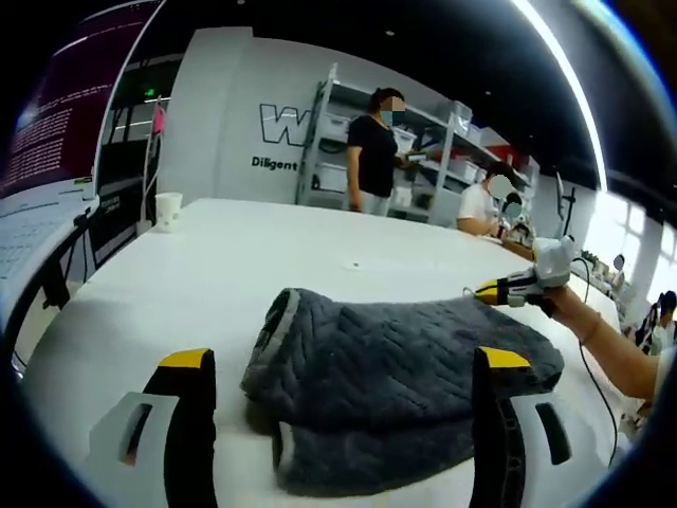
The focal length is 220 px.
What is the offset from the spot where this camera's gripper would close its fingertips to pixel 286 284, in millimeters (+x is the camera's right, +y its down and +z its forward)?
(-82, -5, 199)

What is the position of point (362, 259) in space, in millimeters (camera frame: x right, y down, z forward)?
(39, 13, 478)

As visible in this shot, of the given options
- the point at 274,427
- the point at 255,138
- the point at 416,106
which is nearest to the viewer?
the point at 274,427

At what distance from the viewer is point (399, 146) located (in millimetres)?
2092

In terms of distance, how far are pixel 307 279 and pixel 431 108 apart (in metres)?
3.464

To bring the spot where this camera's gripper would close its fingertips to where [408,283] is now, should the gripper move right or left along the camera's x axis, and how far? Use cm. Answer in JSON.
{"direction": "right", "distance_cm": 12.5}

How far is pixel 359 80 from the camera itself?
87.06 inches

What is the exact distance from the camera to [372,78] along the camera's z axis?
2.241 metres

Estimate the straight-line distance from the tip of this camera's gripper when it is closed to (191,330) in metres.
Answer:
0.170

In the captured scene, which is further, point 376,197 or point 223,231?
point 376,197

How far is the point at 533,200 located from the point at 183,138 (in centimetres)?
610.8

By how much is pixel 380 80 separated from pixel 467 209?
85.74 inches

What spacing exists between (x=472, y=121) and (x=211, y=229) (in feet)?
14.446

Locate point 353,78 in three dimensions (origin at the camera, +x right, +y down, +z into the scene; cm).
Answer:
(12.6, -217.2, 218.0)

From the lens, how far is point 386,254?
54.0 cm

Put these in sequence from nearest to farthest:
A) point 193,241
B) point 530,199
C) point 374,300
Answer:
1. point 374,300
2. point 193,241
3. point 530,199

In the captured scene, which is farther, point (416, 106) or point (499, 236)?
point (416, 106)

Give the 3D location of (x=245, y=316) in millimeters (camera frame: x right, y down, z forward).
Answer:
(-111, 72, 232)

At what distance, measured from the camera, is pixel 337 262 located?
437 mm

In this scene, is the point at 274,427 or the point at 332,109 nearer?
the point at 274,427

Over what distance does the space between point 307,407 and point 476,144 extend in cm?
331.1

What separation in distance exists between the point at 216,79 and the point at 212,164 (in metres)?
0.976

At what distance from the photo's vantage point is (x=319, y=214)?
0.859 m

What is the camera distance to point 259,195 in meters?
2.390

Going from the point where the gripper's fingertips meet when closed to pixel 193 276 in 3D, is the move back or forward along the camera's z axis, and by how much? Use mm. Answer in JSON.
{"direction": "forward", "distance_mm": 152}

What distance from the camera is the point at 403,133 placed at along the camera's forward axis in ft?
6.694

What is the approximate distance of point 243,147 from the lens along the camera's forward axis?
6.940 feet
